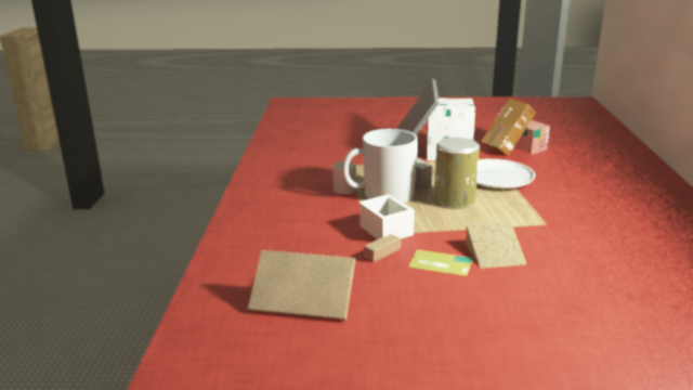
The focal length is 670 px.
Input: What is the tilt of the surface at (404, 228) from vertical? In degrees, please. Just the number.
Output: 0
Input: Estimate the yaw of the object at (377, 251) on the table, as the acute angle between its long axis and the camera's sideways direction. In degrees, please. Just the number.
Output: 44
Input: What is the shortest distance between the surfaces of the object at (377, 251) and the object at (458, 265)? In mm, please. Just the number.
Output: 25
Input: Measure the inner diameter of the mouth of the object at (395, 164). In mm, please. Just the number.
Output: 90
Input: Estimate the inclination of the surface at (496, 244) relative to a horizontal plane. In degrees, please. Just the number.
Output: 24
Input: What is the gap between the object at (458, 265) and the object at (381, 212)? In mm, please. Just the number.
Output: 47
